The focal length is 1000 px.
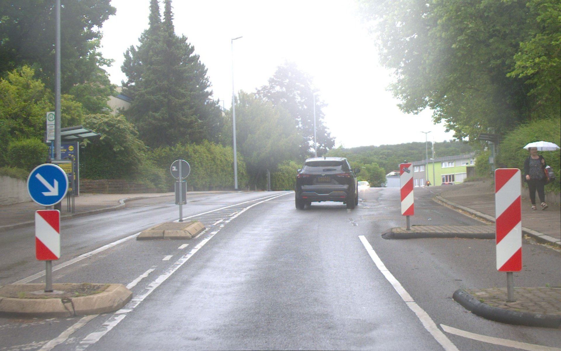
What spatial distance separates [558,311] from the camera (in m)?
9.42

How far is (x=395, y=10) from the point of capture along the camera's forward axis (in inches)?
1663

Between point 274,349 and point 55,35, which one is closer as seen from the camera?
point 274,349

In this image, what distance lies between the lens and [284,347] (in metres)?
8.24

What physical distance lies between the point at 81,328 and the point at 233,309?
1530 millimetres

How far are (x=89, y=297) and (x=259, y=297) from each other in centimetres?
202

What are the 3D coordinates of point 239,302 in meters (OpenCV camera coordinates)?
(-0.40, 1.35, 10.41)

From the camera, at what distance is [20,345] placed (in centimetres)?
814

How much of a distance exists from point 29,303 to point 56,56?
24.1m

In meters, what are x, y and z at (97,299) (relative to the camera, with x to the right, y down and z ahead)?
(-1.82, 1.27, 10.03)

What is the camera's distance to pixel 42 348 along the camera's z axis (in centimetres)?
813

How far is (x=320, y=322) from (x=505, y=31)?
113ft

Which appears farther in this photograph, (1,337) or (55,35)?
(55,35)

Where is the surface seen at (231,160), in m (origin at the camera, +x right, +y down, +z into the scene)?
(-3.36, -0.80, 71.98)

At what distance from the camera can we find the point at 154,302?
10.4m

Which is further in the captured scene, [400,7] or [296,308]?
[400,7]

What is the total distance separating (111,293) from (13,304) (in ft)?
3.21

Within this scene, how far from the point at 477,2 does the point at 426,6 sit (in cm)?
433

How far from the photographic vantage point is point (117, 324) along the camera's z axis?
9.99 m

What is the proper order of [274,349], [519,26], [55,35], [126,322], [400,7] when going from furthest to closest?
[400,7] → [519,26] → [55,35] → [126,322] → [274,349]

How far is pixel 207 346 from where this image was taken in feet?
27.3

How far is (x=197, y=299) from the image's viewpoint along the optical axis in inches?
403

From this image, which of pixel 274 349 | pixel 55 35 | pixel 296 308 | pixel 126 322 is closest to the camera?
pixel 274 349
